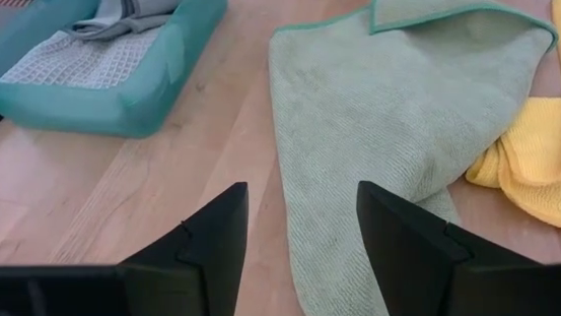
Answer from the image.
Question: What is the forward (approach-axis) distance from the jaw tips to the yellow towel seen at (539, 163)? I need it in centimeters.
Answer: 9.6 centimeters

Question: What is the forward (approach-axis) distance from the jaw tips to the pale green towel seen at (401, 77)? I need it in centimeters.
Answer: 16.7 centimeters

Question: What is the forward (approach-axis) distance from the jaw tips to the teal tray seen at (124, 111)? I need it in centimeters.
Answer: 16.2 centimeters

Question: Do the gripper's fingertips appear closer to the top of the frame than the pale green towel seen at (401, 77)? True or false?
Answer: false

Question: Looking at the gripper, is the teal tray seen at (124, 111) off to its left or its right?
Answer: left

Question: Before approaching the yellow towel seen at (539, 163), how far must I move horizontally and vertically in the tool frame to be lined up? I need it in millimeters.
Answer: 160 millimeters right, then 30 millimeters down

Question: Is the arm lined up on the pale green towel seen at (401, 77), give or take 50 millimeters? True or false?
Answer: false

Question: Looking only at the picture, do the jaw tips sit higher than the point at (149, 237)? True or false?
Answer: true

